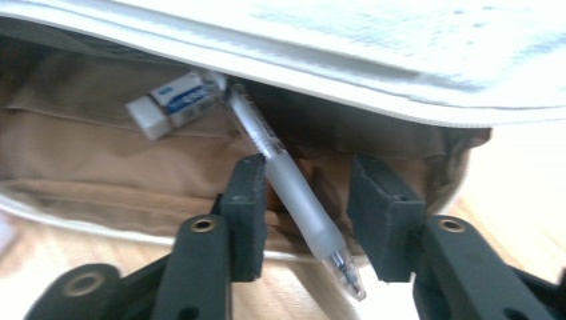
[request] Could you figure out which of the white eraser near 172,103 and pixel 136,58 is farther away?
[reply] Pixel 136,58.
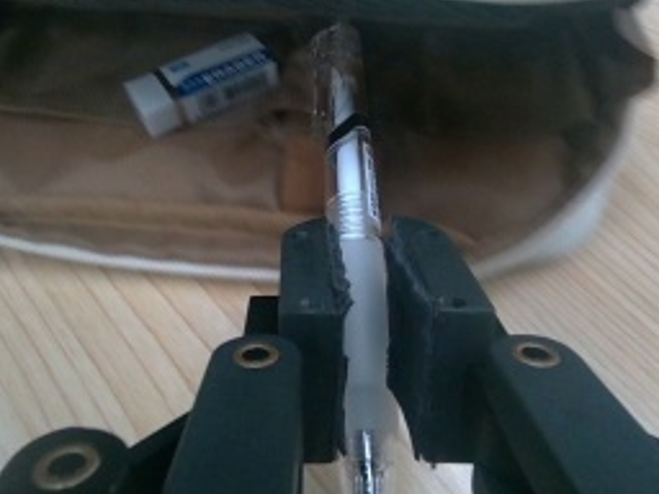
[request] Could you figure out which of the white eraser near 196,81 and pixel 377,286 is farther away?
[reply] The white eraser near 196,81.
